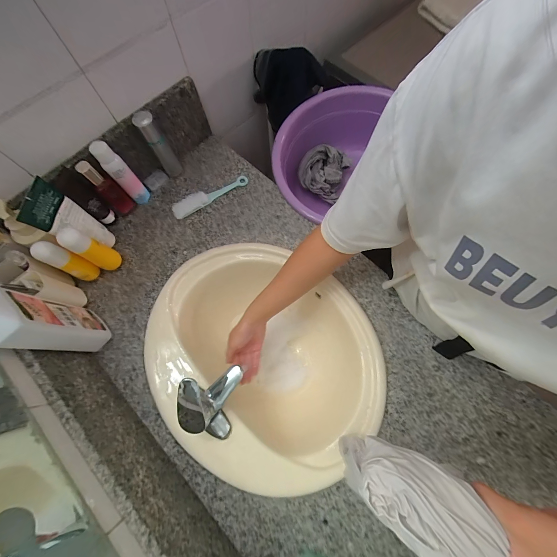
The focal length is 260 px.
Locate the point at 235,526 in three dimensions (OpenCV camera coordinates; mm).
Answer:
(-77, 449, 467)

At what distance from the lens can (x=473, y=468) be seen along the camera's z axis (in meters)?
0.483

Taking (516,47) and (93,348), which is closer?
(516,47)

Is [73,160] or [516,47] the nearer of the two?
[516,47]

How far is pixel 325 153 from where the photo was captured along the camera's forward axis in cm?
78.3

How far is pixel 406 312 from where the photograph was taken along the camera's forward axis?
57.2cm

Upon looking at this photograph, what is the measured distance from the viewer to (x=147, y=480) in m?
0.413

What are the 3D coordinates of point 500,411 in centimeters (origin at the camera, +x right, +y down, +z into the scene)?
(43.9, 26.3, 50.9)

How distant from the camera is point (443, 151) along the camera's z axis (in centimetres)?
21.6

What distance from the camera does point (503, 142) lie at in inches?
7.29

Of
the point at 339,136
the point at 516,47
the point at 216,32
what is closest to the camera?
the point at 516,47

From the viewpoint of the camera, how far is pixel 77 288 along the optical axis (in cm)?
59.6

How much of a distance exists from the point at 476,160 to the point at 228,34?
30.46 inches

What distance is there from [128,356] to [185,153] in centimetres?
54.5

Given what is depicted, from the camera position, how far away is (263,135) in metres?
0.901

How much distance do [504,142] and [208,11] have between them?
27.29 inches

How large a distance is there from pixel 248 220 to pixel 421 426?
58.5cm

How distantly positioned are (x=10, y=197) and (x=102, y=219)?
157mm

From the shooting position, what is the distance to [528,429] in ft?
1.625

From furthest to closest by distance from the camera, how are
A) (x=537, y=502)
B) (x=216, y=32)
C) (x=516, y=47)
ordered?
(x=216, y=32) → (x=537, y=502) → (x=516, y=47)

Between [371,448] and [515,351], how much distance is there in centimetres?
19.2

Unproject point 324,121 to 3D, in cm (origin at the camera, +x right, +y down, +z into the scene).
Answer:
(13.6, -46.2, 75.8)

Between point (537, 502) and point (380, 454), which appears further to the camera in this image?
point (537, 502)
